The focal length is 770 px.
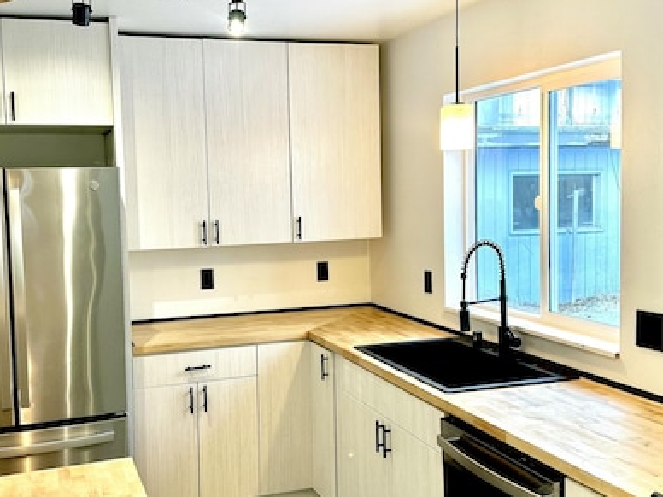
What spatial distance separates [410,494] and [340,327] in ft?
3.70

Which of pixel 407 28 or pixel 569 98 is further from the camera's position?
pixel 407 28

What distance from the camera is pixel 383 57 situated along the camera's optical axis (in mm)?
4121

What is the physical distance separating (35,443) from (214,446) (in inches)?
32.4

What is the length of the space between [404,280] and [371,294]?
430 millimetres

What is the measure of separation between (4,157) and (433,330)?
7.13 feet

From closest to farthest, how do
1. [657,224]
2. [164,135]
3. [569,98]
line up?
[657,224], [569,98], [164,135]

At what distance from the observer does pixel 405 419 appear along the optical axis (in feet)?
9.17

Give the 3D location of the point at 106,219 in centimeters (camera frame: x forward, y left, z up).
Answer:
(315, 94, 12)

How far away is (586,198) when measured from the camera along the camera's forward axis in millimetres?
2860

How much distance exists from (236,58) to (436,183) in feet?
3.80

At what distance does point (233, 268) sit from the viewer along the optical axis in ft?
13.4

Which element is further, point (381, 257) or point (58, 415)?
point (381, 257)

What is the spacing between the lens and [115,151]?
3385 millimetres

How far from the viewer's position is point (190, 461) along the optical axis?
11.5 feet

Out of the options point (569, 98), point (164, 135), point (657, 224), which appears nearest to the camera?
point (657, 224)

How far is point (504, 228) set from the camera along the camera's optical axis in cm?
334

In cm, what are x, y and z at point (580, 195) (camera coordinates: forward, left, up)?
(289, -91, 19)

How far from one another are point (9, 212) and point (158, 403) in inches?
42.5

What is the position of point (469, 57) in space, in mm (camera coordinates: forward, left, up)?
(3328, -584, 817)

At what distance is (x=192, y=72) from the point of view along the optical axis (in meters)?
3.71

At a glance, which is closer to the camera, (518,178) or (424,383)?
(424,383)

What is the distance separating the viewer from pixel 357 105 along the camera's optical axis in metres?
4.02
